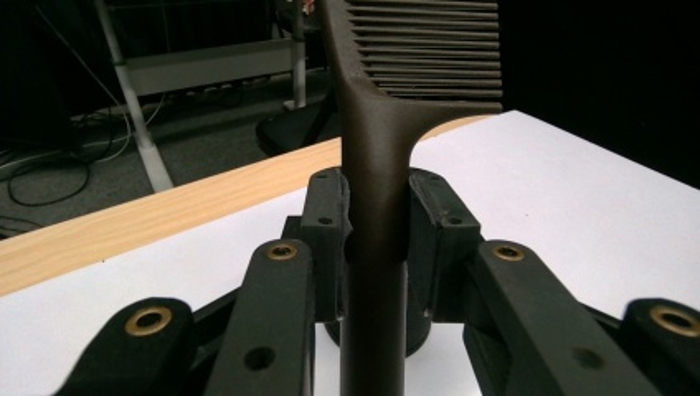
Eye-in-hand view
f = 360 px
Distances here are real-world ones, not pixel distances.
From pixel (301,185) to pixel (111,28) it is 123.4cm.
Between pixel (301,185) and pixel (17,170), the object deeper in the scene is pixel (17,170).
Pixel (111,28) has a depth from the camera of 121.4cm.
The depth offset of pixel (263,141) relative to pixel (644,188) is 50.7cm.
